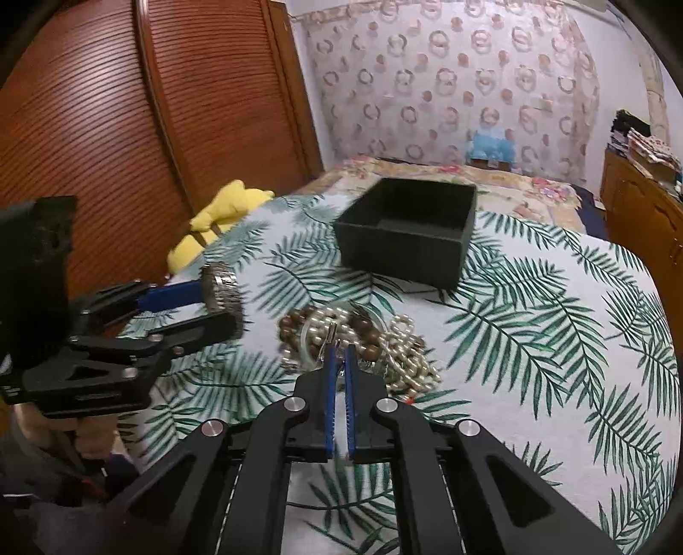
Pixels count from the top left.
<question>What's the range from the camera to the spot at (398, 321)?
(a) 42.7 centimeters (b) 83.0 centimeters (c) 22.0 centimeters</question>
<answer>(c) 22.0 centimeters</answer>
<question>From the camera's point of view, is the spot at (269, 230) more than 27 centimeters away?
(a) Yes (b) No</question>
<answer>(a) Yes</answer>
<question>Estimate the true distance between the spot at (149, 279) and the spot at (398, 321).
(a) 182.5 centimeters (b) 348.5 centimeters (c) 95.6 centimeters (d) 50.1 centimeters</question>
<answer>(c) 95.6 centimeters</answer>
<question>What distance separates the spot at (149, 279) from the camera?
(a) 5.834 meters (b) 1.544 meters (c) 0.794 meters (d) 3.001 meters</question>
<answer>(c) 0.794 meters</answer>
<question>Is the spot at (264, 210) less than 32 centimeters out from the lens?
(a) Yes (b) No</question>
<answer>(b) No</answer>
